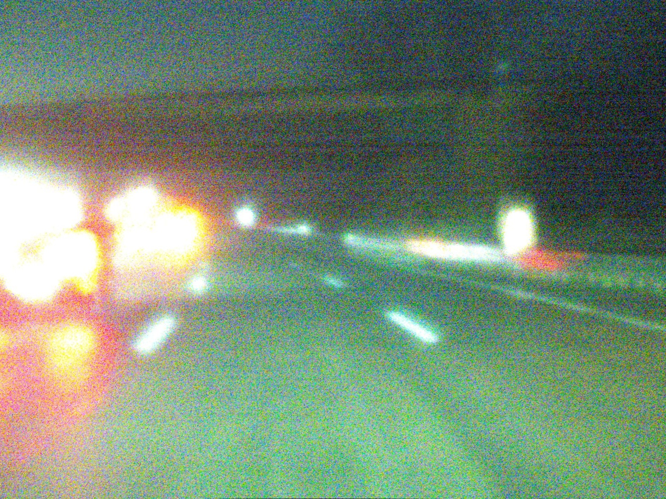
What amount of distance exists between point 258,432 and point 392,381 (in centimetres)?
379

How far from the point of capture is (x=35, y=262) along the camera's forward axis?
20.9 meters

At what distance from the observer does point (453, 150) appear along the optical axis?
6035cm

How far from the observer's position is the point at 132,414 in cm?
1161

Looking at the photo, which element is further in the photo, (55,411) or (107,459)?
(55,411)

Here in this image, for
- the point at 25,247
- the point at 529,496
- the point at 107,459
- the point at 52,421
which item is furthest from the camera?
the point at 25,247

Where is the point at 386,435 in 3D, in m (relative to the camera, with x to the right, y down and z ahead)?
(0.41, 1.40, 10.78)

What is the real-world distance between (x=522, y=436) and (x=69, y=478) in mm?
3601

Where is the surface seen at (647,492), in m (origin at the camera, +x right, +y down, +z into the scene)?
(1.84, 1.42, 8.40)

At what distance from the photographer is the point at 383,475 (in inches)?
348

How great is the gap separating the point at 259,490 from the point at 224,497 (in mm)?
211

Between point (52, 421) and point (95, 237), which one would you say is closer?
point (52, 421)

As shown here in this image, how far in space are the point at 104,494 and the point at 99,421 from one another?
307cm

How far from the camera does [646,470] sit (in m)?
9.05

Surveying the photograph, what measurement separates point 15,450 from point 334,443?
2.24m

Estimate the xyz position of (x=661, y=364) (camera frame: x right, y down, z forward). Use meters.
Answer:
(3.75, 1.30, 16.35)

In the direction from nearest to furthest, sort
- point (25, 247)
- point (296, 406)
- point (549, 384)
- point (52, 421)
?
point (52, 421) < point (296, 406) < point (549, 384) < point (25, 247)

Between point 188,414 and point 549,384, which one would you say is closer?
point 188,414

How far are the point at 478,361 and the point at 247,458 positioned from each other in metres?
7.88

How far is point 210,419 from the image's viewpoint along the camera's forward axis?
1131cm

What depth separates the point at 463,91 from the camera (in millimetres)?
60261

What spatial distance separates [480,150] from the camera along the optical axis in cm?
5996

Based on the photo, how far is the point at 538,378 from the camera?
14.3 metres
